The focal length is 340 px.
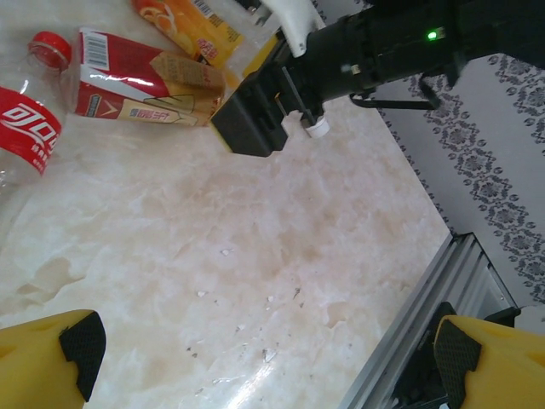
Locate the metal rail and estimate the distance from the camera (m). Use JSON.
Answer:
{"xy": [423, 323], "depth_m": 0.499}

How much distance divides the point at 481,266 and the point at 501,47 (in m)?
0.59

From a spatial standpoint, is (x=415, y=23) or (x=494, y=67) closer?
(x=415, y=23)

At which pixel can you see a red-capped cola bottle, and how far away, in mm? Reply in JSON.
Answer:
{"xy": [24, 128], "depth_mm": 233}

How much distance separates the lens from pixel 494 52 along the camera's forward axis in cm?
20.1

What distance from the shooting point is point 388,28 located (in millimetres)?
225

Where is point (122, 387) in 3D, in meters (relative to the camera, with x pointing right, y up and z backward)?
(-0.116, -0.145, -0.267)

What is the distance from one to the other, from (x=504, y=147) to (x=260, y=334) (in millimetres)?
548

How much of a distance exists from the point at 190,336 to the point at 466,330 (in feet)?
0.90

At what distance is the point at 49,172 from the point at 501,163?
27.25 inches

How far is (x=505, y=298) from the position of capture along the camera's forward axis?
67.5 centimetres

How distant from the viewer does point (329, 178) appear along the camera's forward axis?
492 millimetres

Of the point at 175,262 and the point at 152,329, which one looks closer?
the point at 152,329

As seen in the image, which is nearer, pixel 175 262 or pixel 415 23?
pixel 415 23

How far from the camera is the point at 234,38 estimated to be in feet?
1.25

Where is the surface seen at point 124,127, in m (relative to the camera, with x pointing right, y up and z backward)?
(-0.145, 0.081, -0.339)

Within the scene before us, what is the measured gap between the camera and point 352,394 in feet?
1.28

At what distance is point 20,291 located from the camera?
25.0 cm

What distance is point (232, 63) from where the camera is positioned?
0.39m

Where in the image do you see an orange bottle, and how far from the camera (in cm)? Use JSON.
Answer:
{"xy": [189, 25], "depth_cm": 36.8}
